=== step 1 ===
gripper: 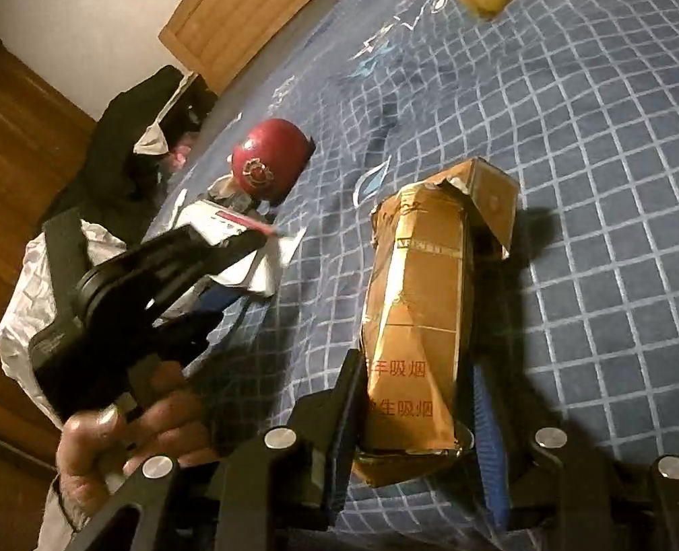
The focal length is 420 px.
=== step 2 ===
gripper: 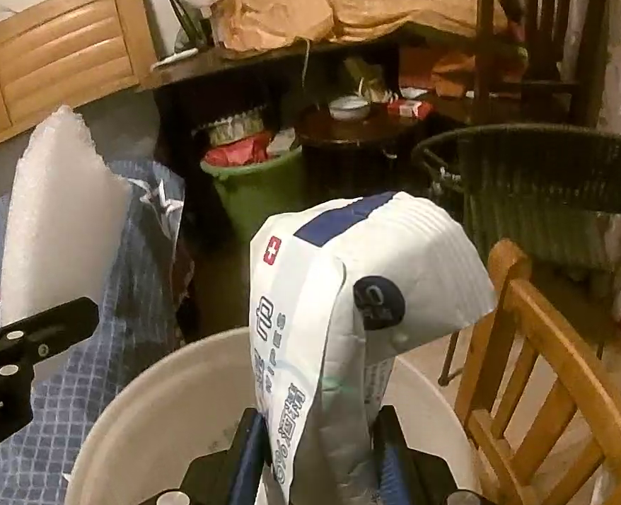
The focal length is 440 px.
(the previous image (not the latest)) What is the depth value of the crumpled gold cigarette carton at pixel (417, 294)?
11.3 cm
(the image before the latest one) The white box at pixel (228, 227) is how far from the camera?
25.4 cm
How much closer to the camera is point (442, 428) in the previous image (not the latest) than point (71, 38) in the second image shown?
142.0 cm
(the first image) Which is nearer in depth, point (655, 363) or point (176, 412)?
point (655, 363)
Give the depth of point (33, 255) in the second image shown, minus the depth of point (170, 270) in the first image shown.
-6.5 cm
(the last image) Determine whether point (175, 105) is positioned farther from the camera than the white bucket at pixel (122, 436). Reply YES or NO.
YES
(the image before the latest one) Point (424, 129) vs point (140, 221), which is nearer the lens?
point (424, 129)
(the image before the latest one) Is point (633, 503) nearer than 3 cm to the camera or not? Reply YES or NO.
NO
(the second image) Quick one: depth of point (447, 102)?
114.2 cm
